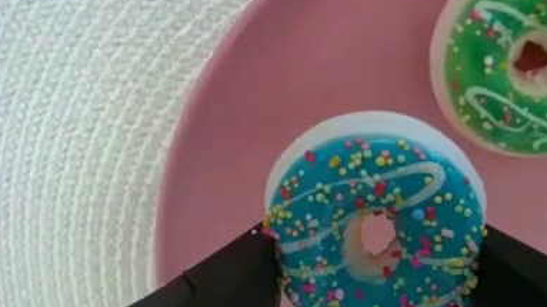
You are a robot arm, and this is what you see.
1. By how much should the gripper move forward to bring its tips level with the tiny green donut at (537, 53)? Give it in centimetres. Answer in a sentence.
The fingertips would come level with the tiny green donut at (537, 53) after a forward move of 2.1 cm.
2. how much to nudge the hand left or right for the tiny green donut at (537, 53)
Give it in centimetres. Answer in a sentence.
The lateral offset of the tiny green donut at (537, 53) from the gripper fingertips is 4.1 cm right.
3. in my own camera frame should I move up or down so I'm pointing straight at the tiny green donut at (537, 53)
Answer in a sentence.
Aiming the end effector at the tiny green donut at (537, 53) requires, in the camera image, a move up.
